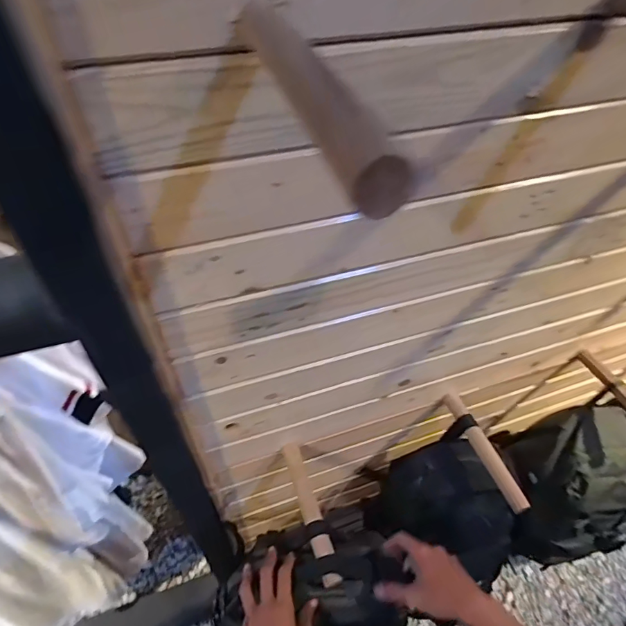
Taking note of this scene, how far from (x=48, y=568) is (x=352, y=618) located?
567mm

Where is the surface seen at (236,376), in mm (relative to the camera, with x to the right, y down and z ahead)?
(-94, 78, 540)

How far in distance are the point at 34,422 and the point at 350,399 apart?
1.482 ft

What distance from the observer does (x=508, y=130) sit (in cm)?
41.6

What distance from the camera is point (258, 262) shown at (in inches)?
16.91

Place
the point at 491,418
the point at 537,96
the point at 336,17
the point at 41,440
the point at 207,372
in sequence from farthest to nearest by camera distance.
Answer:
the point at 491,418, the point at 41,440, the point at 207,372, the point at 537,96, the point at 336,17

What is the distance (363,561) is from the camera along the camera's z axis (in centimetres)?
63.6

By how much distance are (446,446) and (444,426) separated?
2.52 inches

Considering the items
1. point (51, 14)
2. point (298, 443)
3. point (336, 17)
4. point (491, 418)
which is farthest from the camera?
point (491, 418)

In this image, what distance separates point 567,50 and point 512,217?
0.559 feet

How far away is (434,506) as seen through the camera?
765 millimetres

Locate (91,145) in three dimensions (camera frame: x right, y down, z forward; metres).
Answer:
(-0.154, -0.117, 0.305)

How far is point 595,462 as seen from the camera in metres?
0.798

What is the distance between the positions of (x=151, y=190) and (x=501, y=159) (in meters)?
0.337

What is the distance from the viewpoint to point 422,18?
1.061 ft

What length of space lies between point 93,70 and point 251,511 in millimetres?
783

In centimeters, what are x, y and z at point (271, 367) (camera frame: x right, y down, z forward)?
(-5.2, 6.9, 55.9)

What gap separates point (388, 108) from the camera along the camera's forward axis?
353mm

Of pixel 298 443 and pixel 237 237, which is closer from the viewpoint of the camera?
pixel 237 237

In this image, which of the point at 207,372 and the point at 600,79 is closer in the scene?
the point at 600,79

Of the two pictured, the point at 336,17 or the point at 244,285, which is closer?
the point at 336,17

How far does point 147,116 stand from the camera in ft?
1.020

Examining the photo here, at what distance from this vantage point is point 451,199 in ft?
1.499
